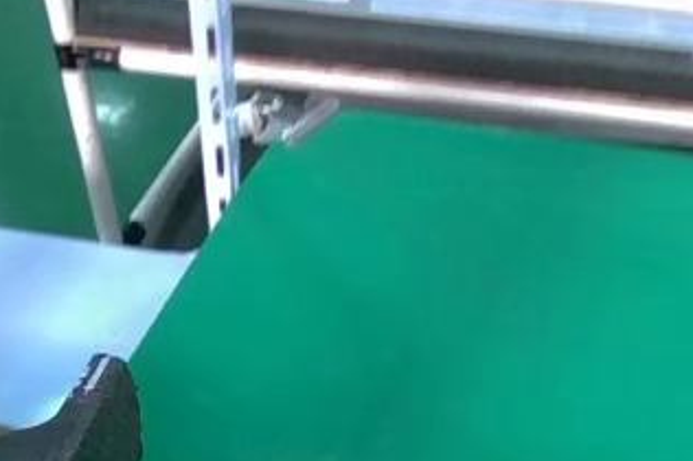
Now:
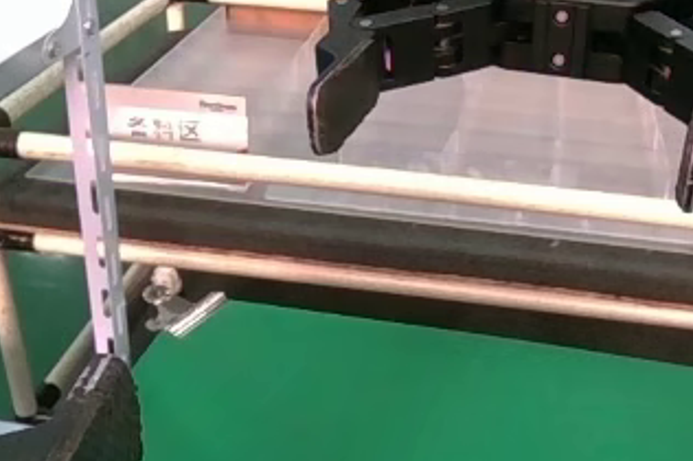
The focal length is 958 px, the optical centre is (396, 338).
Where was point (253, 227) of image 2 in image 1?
[359, 38]
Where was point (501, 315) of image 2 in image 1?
[630, 137]
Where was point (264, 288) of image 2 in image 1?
[375, 102]
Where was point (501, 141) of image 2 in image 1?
out of view
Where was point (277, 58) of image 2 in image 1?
out of view
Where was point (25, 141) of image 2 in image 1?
out of view
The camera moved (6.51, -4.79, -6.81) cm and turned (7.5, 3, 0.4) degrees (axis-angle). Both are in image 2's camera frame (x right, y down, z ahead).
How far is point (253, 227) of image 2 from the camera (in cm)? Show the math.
Match in image 1: (359, 38)
Lens distortion: small
With the camera's turn undone = (359, 38) rotated by (-7.5, -3, -0.4) degrees = (309, 171)
Shift in x = 309 − 253 = 56 px
Pixels from centre = 309 − 396 = -87 px
Depth = (focal length × move right − pixels from centre × move ahead) ÷ shift = (958 × 6.51 − (-87) × (-6.81)) ÷ 56 = (6236.58 − 592.47) ÷ 56 = 5644.11 ÷ 56 = 100.8 cm
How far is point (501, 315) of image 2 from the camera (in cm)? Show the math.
Match in image 1: (630, 137)
Lens distortion: small
With the camera's turn undone = (630, 137) rotated by (-7.5, -3, -0.4) degrees = (573, 265)
Shift in x = 573 − 501 = 72 px
Pixels from centre = 573 − 396 = 177 px
Depth = (focal length × move right − pixels from centre × move ahead) ÷ shift = (958 × 6.51 − 177 × (-6.81)) ÷ 72 = (6236.58 − (-1205.37)) ÷ 72 = 7441.95 ÷ 72 = 103.4 cm
